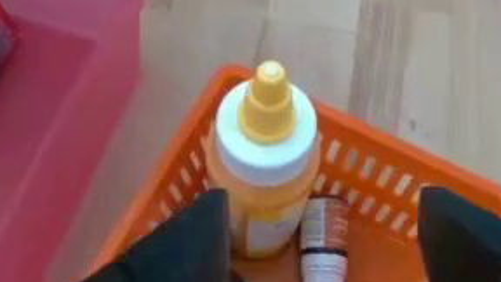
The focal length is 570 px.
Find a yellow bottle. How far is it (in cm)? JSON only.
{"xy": [261, 140], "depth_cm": 14.2}
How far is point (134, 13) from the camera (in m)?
0.217
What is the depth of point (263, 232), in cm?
18.3
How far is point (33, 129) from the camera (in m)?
0.250
